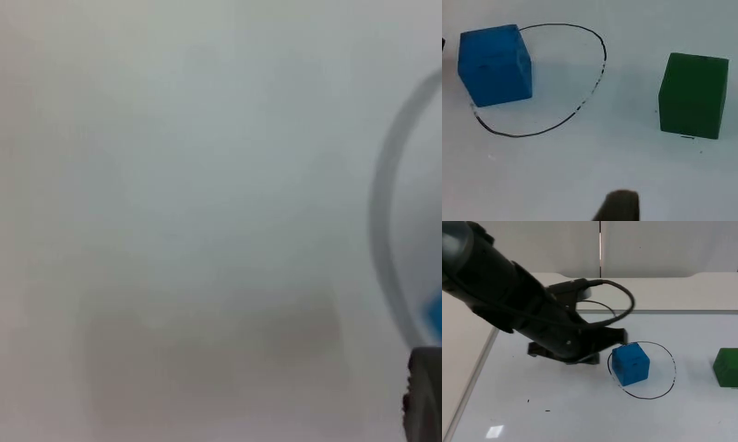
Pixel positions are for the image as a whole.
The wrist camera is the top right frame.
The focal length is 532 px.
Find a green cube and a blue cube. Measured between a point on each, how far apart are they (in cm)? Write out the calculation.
Green cube: pixel (694, 95), depth ≈ 40.8 cm
Blue cube: pixel (494, 66), depth ≈ 44.3 cm
Difference in the image plane ≈ 16.5 cm
Depth difference = 44.3 - 40.8 = 3.5 cm
Total distance = √(difference in the image plane² + depth difference²) = √(16.5² + 3.5²) = 16.9 cm
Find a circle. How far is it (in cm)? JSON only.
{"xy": [598, 55], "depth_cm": 51.4}
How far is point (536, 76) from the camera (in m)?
0.501
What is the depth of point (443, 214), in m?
0.412
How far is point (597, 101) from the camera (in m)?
0.477
